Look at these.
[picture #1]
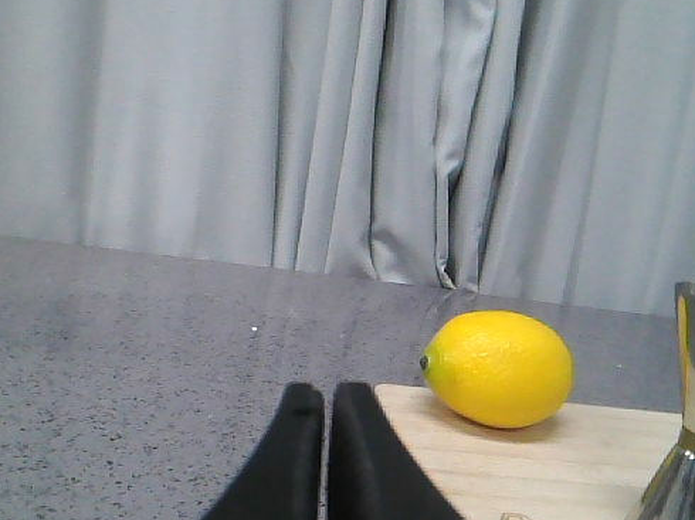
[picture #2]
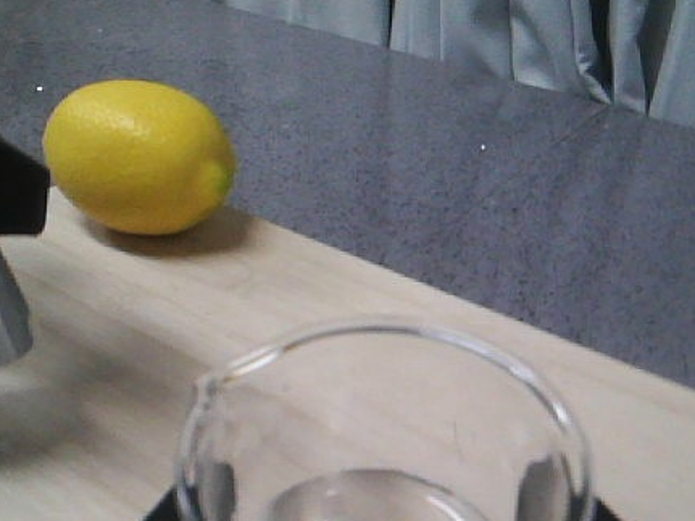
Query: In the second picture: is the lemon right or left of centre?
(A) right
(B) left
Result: B
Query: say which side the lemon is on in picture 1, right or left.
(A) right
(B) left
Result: A
